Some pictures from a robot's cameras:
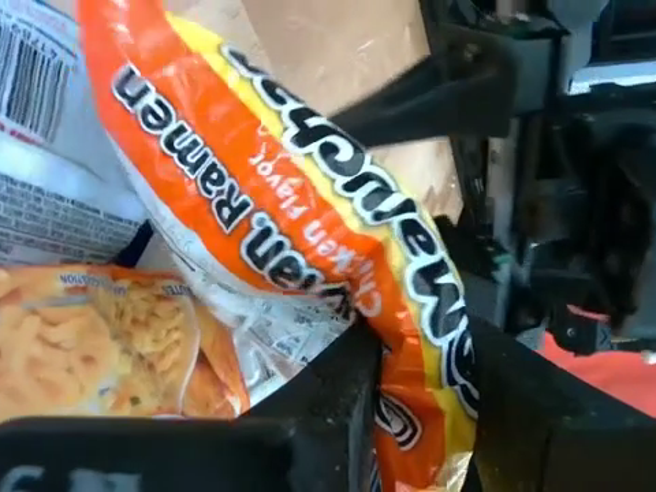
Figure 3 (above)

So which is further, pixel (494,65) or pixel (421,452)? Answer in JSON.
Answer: {"estimate": "pixel (494,65)"}
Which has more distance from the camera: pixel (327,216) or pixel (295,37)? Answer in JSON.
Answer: {"estimate": "pixel (295,37)"}
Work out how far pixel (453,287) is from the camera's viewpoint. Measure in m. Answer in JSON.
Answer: {"estimate_m": 0.080}
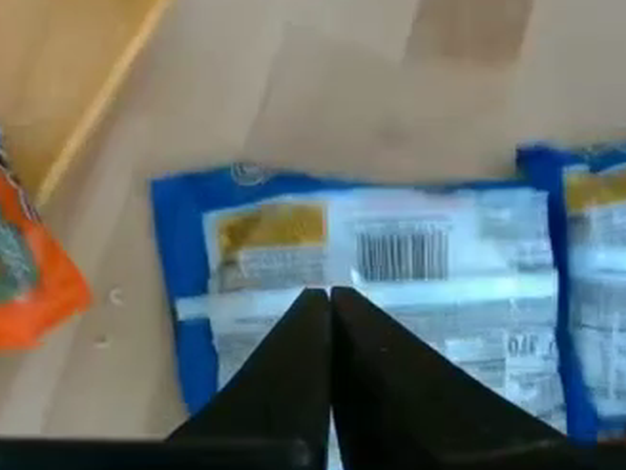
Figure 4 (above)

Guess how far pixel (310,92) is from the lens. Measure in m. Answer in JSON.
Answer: {"estimate_m": 0.235}
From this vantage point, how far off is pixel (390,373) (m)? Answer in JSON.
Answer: {"estimate_m": 0.074}
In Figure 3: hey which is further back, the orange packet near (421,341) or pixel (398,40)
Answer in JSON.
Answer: {"estimate": "pixel (398,40)"}
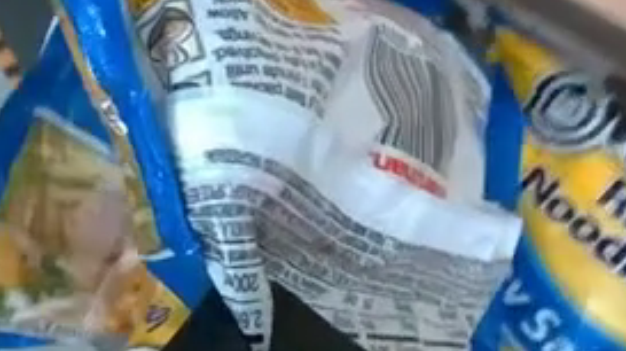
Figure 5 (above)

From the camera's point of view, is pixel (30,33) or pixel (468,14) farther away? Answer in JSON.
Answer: {"estimate": "pixel (30,33)"}
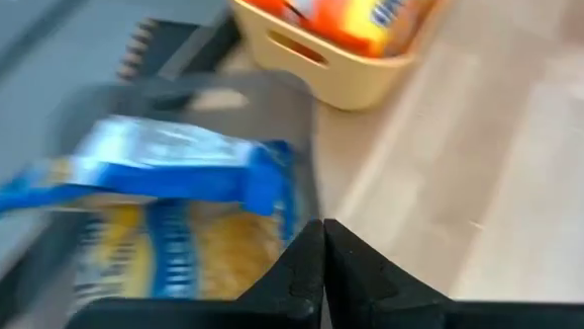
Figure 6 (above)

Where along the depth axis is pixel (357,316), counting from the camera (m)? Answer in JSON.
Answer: {"estimate_m": 0.066}
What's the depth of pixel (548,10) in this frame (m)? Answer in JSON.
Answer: {"estimate_m": 0.328}
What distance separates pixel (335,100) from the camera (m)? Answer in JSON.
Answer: {"estimate_m": 0.260}
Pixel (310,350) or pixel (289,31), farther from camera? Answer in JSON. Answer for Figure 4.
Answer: {"estimate": "pixel (289,31)"}
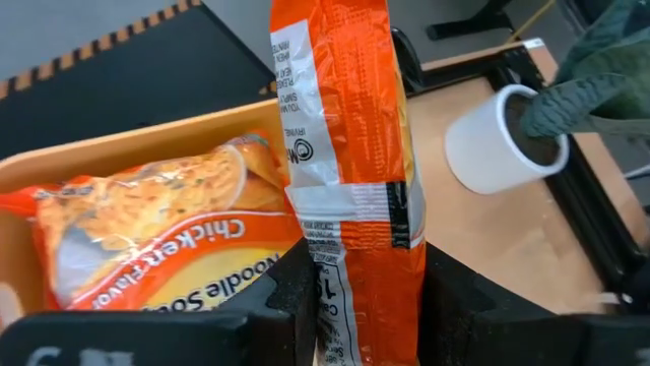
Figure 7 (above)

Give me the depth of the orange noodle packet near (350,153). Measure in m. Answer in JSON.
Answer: {"estimate_m": 0.071}
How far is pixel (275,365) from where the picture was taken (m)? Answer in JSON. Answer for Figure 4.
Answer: {"estimate_m": 0.075}
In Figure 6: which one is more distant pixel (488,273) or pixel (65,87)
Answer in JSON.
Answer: {"estimate": "pixel (65,87)"}
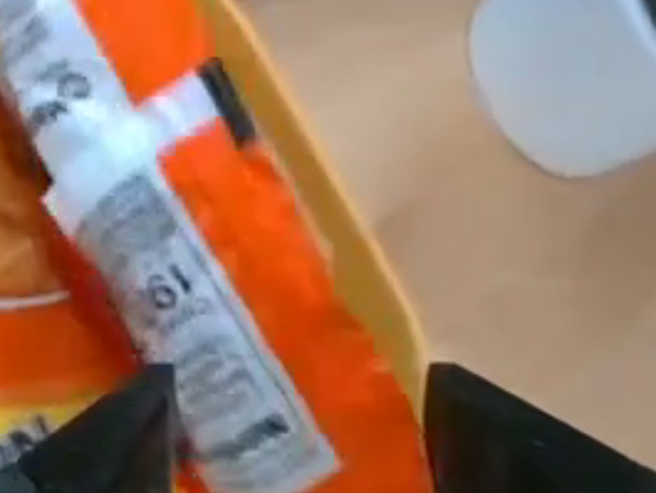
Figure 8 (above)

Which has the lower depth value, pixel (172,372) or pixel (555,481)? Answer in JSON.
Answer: {"estimate": "pixel (555,481)"}
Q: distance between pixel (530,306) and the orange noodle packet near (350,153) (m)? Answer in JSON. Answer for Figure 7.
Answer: {"estimate_m": 0.045}
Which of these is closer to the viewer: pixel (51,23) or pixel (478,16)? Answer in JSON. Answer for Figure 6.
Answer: {"estimate": "pixel (478,16)"}
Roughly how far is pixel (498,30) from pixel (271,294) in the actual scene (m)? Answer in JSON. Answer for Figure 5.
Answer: {"estimate_m": 0.131}
